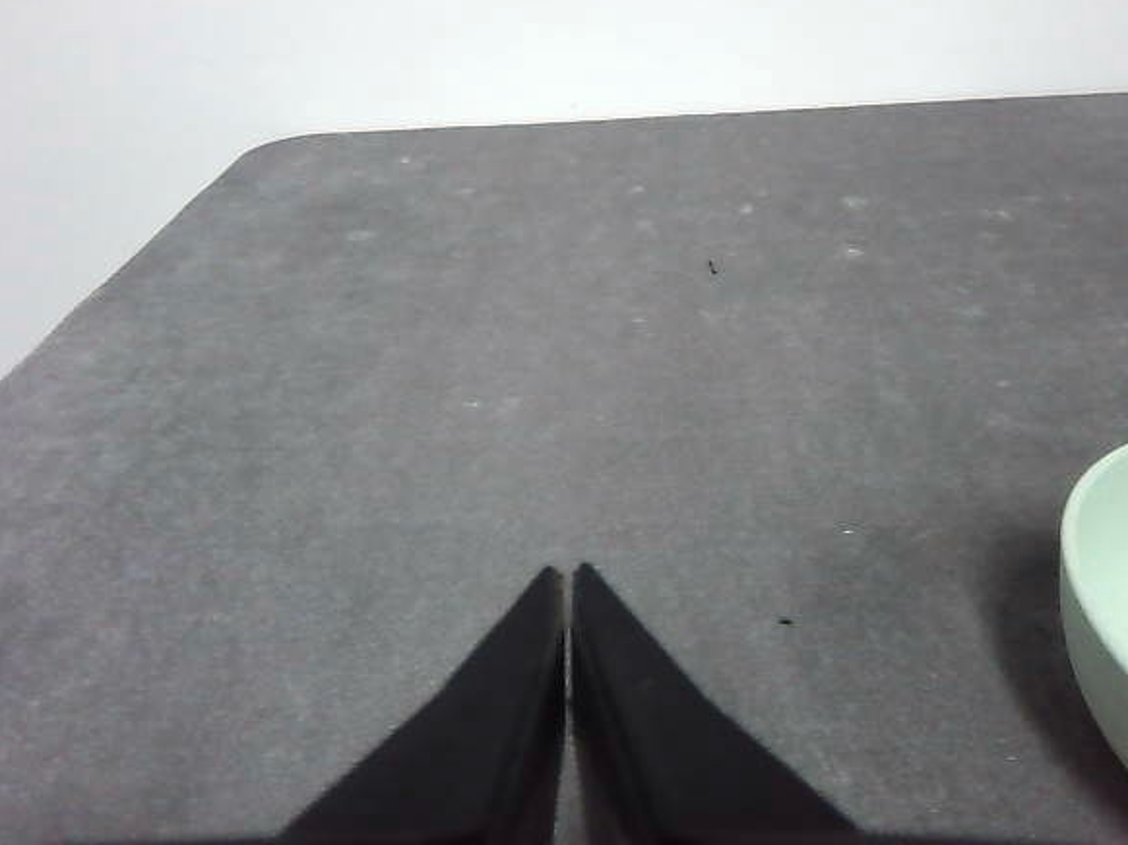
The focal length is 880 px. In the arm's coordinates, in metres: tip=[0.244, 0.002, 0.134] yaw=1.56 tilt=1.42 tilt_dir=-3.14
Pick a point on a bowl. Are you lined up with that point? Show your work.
Bowl: pixel (1127, 601)
Where the gripper would land if it went straight down: below the picture
Gap right in the picture: about 0.146 m
Gap up in the picture: about 0.092 m
Picture right, in the arm's axes = (cos(yaw), sin(yaw)) = (cos(1.56), sin(1.56)) = (0.011, 1.000)
Picture up, in the arm's axes = (-sin(yaw), cos(yaw)) = (-1.000, 0.011)
Move = gap right * picture right + gap up * picture up = 0.146 * (0.011, 1.000) + 0.092 * (-1.000, 0.011) = (-0.090, 0.147) m
New position = tip + move = (0.244, 0.002) + (-0.090, 0.147) = (0.154, 0.149) m
Length of the move = sqrt((-0.090)^2 + 0.147^2) = 0.172 m
Lined up (within 0.02 m)? 0.172 >= 0.02, so no
